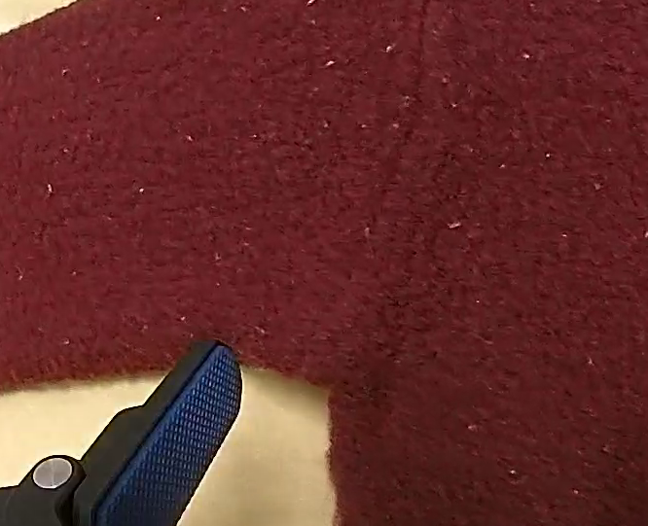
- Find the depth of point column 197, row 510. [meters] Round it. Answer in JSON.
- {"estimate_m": 0.19}
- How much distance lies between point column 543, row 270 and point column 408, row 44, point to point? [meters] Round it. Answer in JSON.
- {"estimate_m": 0.09}
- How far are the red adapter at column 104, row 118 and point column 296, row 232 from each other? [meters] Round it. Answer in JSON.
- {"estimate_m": null}
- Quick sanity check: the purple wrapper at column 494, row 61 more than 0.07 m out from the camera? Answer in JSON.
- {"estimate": null}
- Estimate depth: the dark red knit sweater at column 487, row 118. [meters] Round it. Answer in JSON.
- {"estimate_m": 0.18}
